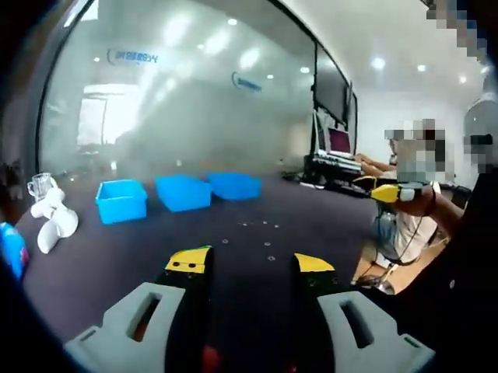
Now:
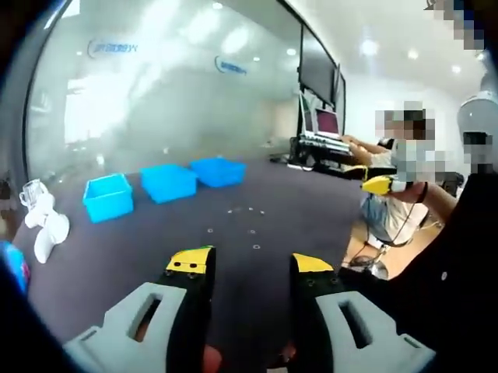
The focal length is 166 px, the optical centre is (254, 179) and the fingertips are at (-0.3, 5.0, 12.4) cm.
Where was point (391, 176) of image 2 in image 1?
[399, 185]
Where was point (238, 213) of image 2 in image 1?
[253, 226]
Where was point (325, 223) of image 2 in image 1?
[338, 238]
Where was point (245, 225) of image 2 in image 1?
[260, 238]
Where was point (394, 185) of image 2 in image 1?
[403, 193]
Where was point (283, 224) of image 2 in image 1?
[297, 238]
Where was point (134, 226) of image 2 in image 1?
[146, 231]
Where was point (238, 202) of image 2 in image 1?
[252, 216]
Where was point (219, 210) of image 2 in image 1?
[233, 223]
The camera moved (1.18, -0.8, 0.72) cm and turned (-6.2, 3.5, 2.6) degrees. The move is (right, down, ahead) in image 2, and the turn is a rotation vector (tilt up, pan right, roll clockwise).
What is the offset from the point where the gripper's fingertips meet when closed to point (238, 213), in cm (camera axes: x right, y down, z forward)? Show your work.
In image 1: (253, 226)
Lens distortion: small
Corrected for the turn = (253, 226) rotated by (6.2, -3.5, -2.6) degrees = (245, 207)
Shift in x = 245 - 238 = 7 px, too small to triangulate
Estimated depth: about 32.8 cm
Right of the camera = (x - centre x) * depth / focal length = (238 - 254) * 32.8 / 166 = -3.2 cm
Down from the camera = (y - centre y) * depth / focal length = (213 - 179) * 32.8 / 166 = 6.7 cm
Offset = (right, down, depth) - fingertips = (-3.2, 6.7, 32.8) - (-0.3, 5.0, 12.4) = (-2.9, 1.7, 20.4) cm
Between the fingers? no
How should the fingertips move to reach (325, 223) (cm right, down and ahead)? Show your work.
In image 1: (338, 238)
Lens distortion: too large to triangulate
Estimated depth: about 30.1 cm
Right of the camera: about 14.3 cm
Down from the camera: about 8.7 cm
Offset = (right, down, depth) - fingertips = (14.3, 8.7, 30.1) - (-0.3, 5.0, 12.4) = (14.6, 3.7, 17.7) cm
Between the fingers? no
